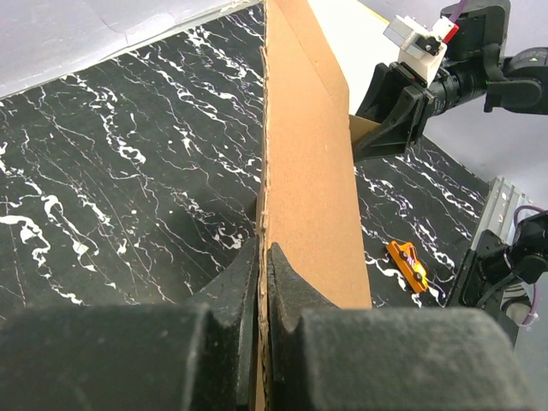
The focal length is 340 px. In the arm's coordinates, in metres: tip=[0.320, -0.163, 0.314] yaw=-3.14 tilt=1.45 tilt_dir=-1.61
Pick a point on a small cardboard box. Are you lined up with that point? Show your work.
Small cardboard box: at (306, 207)
Going straight down, the gripper lands at: (180, 355)
Error right in the image: about 0.038 m
Error up in the image: about 0.049 m
Image right, in the arm's axes = (cos(yaw), sin(yaw)) = (cos(-3.14), sin(-3.14)) = (-1.000, -0.002)
Image up, in the arm's axes = (-sin(yaw), cos(yaw)) = (0.002, -1.000)
Move = error right * image right + error up * image up = 0.038 * (-1.000, -0.002) + 0.049 * (0.002, -1.000) = (-0.038, -0.049) m
New position = tip + move = (0.320, -0.163) + (-0.038, -0.049) = (0.282, -0.212) m
Distance to move = sqrt((-0.038)^2 + (-0.049)^2) = 0.062 m
Lined up (within 0.02 m)? 0.062 >= 0.02, so no
